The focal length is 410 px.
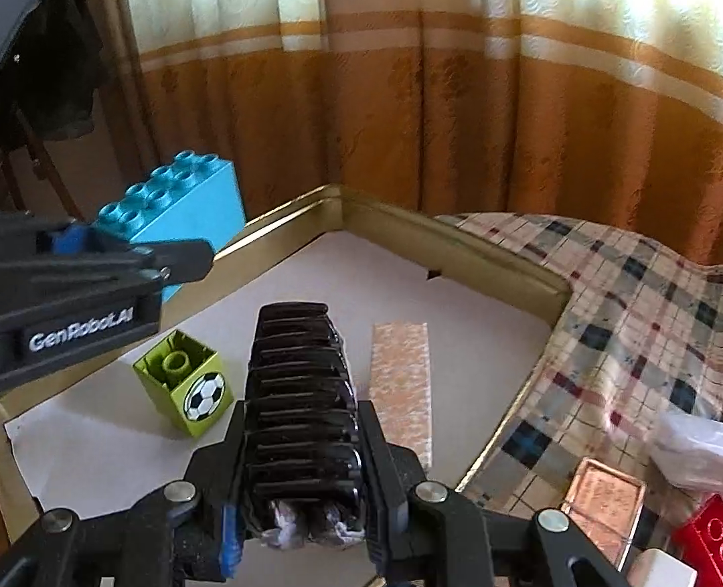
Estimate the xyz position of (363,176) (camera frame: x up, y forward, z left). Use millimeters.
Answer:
(212, 726, -7)

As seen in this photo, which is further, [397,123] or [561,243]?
[397,123]

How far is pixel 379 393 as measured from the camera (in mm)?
162

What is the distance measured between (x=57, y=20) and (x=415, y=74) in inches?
35.17

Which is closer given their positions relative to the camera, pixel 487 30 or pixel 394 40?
pixel 487 30

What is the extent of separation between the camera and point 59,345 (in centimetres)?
7.3

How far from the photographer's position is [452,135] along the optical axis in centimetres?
68.2

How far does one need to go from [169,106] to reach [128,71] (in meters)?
0.261

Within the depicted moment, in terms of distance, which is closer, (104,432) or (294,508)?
(294,508)

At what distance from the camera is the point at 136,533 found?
0.058m

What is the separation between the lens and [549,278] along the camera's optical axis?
8.89 inches

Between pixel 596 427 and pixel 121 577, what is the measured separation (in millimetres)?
235

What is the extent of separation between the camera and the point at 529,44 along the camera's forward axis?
0.486 metres

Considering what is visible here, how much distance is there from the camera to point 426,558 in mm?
65

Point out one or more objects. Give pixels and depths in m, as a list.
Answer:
- tray (491, 258): 0.253 m

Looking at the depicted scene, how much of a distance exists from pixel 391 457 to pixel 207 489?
0.041m

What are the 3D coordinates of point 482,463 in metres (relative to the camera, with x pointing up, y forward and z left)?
(-0.059, 0.133, -0.045)

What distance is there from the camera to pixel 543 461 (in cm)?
19.0
